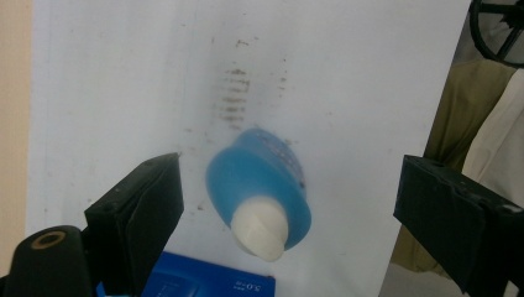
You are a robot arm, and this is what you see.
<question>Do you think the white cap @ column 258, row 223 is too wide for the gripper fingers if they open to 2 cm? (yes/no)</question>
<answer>Yes</answer>
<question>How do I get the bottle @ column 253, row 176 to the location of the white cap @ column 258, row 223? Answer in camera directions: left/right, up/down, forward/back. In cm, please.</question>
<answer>0.4 cm to the right, then 2.3 cm down, then 2.9 cm back</answer>
